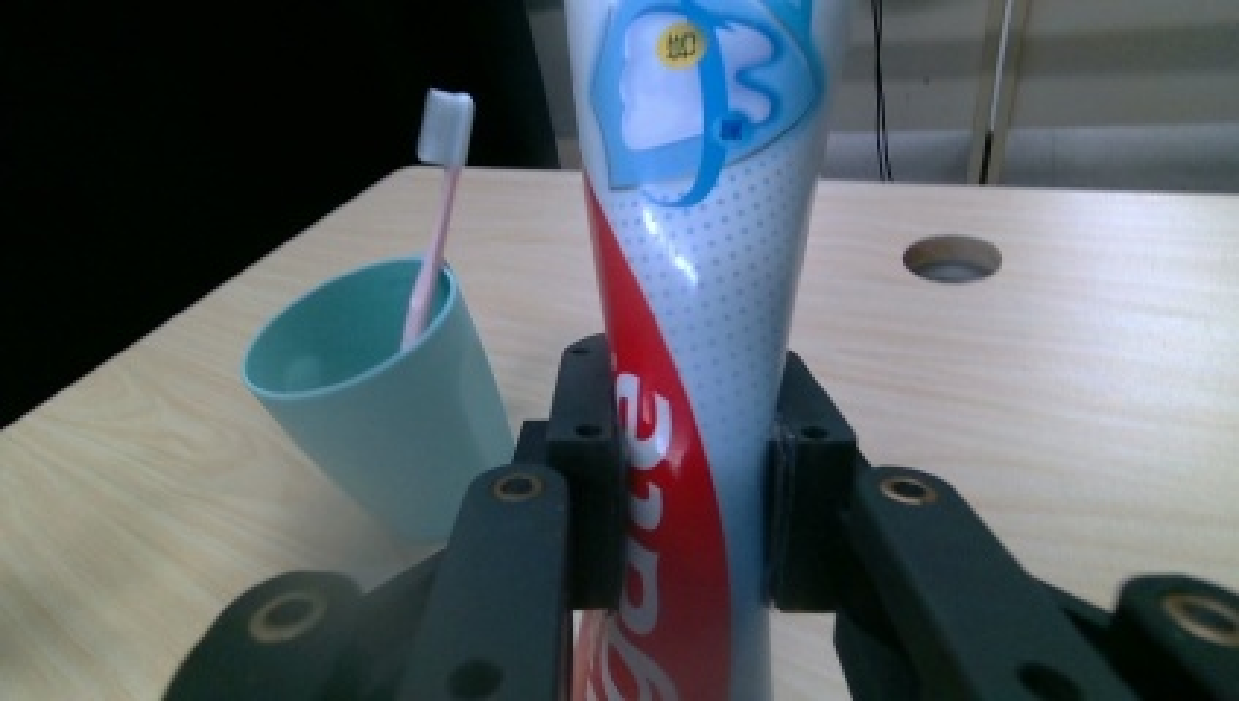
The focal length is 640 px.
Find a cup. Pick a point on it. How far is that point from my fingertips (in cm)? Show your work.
Where the fingertips would meet: at (668, 386), depth ~ 11.2 cm
Cup: at (393, 416), depth ~ 22.6 cm
Forward = object depth - fingertip depth = 22.6 - 11.2 = 11.4 cm
Right of the fingertips ~ -8.9 cm
Down from the fingertips ~ 1.7 cm
Total distance = sqrt(forward**2 + right**2 + down**2) = sqrt(11.4**2 + (-8.9)**2 + 1.7**2) = 14.6 cm
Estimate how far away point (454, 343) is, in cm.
23.6
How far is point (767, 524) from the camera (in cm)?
8.4
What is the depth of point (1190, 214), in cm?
33.6
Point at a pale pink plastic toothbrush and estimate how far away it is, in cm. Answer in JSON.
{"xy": [445, 135], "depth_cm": 23.9}
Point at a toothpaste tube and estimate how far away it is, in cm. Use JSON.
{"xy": [702, 77], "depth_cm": 6.4}
